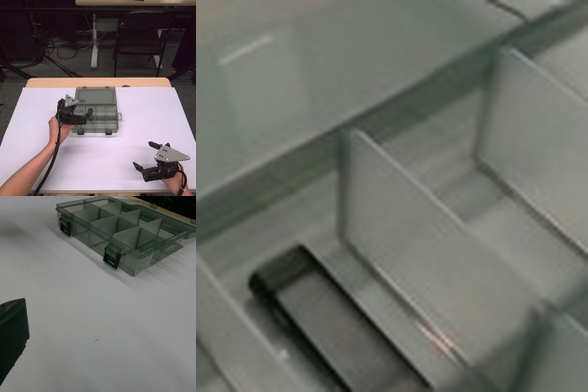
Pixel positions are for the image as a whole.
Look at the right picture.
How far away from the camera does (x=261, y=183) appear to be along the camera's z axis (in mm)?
186

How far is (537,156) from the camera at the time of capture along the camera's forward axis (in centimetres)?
21.6

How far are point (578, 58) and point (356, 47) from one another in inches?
2.73

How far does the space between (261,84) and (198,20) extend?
1.54 inches

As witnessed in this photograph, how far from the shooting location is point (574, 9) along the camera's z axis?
22.9cm

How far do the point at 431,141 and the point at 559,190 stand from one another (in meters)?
0.036

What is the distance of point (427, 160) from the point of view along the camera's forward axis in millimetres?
228

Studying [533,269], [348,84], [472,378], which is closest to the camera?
[472,378]

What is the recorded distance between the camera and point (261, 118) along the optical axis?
24.6 centimetres

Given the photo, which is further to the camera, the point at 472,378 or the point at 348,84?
the point at 348,84

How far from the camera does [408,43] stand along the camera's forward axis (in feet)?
0.880

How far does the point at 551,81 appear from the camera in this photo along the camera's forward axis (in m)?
0.202

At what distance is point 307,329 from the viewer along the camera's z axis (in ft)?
0.637

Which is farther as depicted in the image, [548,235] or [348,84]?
[348,84]

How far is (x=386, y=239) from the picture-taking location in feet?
0.646

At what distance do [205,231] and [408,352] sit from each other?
2.22 inches

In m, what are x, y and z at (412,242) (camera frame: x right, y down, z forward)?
(0.004, 0.011, 0.189)

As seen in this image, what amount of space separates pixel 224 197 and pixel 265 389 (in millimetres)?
45

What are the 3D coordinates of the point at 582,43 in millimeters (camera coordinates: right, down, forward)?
(52, -42, 239)

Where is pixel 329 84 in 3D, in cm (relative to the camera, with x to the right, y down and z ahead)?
(-2.0, -3.4, 25.7)

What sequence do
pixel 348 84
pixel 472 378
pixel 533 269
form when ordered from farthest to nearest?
1. pixel 348 84
2. pixel 533 269
3. pixel 472 378

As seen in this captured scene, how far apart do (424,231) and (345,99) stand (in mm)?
82

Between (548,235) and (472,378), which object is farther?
(548,235)
